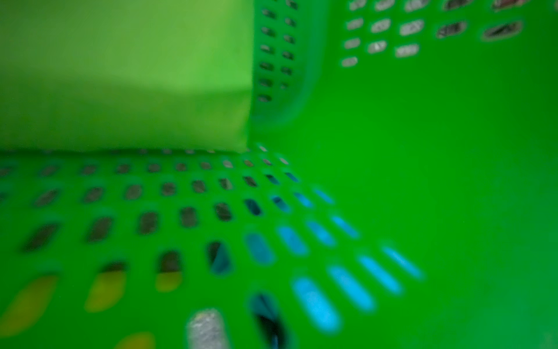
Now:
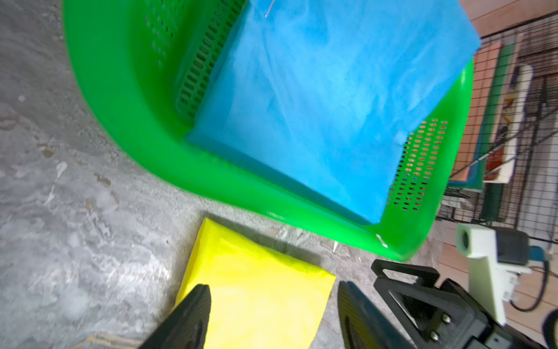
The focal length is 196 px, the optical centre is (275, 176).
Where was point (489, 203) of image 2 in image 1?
out of view
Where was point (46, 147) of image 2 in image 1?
out of view
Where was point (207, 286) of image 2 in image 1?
moved
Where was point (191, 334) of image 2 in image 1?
on the gripper
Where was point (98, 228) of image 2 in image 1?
out of view
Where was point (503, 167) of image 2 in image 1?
out of view
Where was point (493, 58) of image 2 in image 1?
out of view
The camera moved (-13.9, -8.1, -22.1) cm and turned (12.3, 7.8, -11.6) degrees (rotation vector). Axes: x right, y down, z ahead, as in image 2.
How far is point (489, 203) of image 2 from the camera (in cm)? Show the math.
Match in image 1: out of view, so can't triangulate
Depth by eye ~ 42.0 cm
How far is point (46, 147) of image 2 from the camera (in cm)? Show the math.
Match in image 1: out of view, so can't triangulate
Depth by eye ~ 13.2 cm
